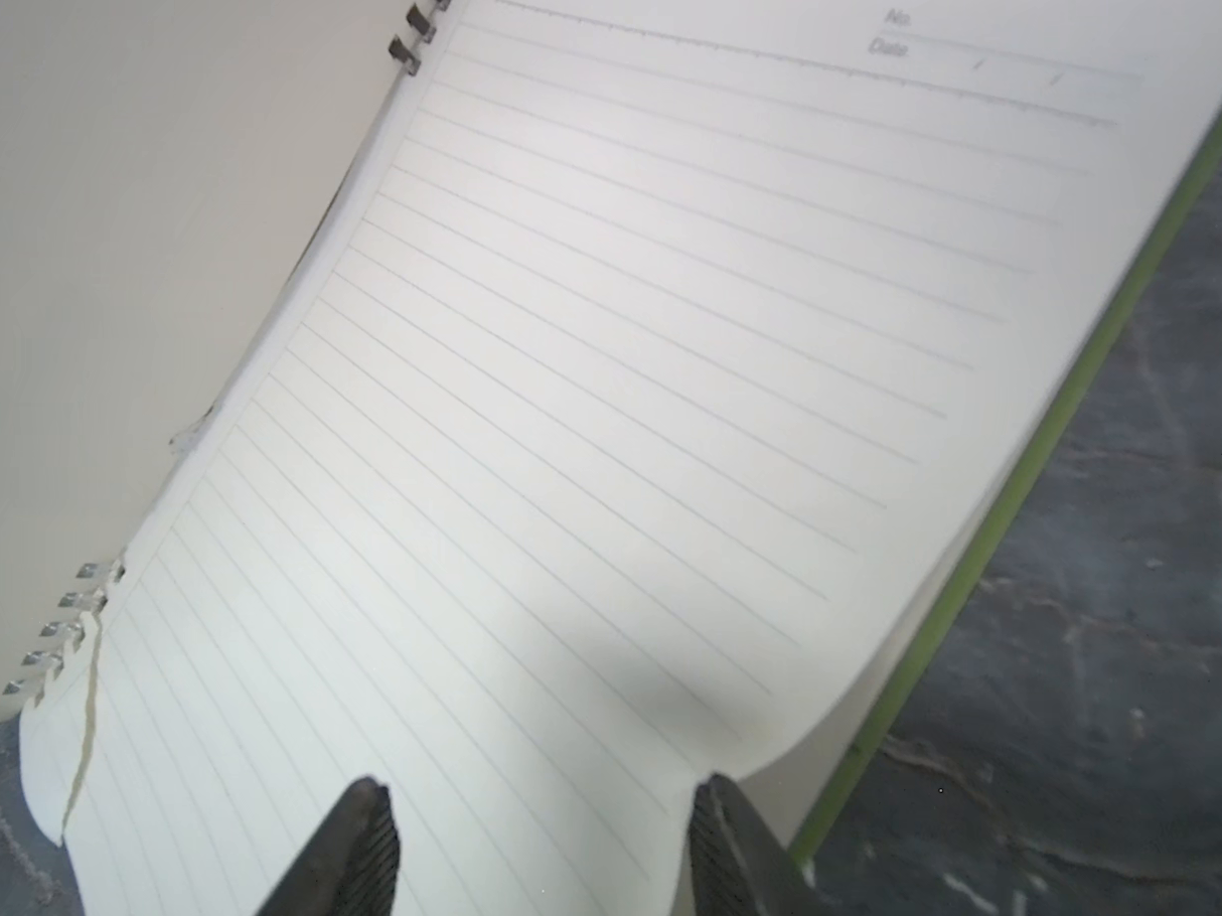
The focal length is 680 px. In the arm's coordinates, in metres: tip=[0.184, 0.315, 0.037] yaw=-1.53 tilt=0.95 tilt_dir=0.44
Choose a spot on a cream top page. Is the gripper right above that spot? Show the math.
Cream top page: at (752, 202)
Where the gripper would land: (622, 794)
Gap right in the image: about 0.034 m
Gap up in the image: about 0.102 m
Image right, in the arm's axes = (cos(yaw), sin(yaw)) = (cos(-1.53), sin(-1.53)) = (0.041, -0.999)
Image up, in the arm's axes = (-sin(yaw), cos(yaw)) = (0.999, 0.041)
Move = gap right * image right + gap up * image up = 0.034 * (0.041, -0.999) + 0.102 * (0.999, 0.041) = (0.103, -0.030) m
Target = tip + move = (0.184, 0.315) + (0.103, -0.030) = (0.287, 0.285) m
Distance to move = sqrt(0.103^2 + (-0.030)^2) = 0.107 m
Lined up (within 0.02 m)? 0.107 >= 0.02, so no
